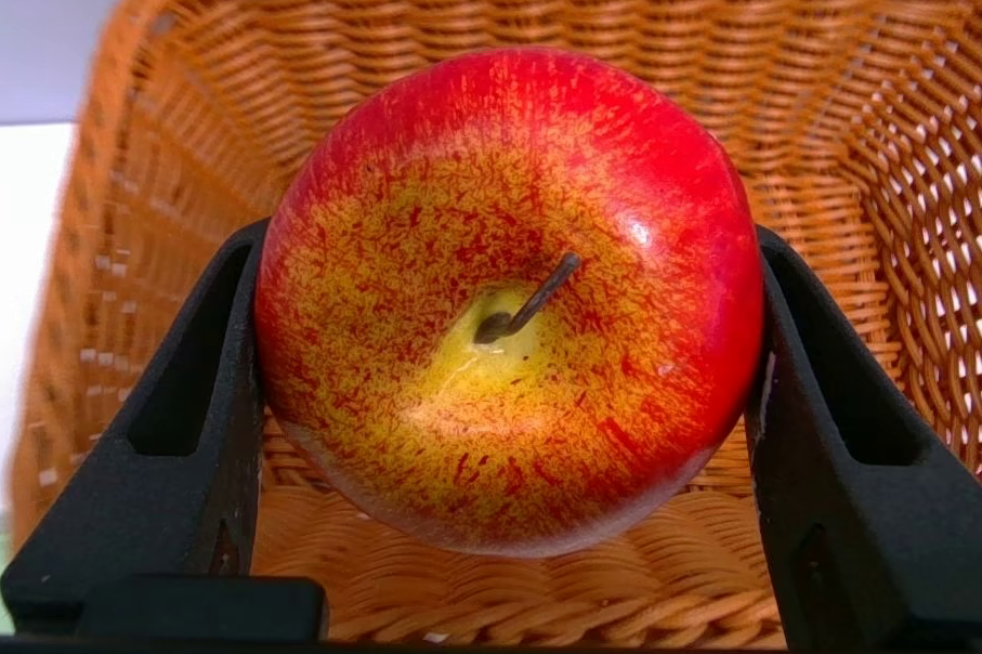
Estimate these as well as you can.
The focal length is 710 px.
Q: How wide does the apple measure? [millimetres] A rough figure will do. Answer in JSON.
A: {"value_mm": 66}
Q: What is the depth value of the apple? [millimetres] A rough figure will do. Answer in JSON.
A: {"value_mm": 85}
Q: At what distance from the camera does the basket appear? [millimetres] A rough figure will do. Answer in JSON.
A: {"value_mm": 242}
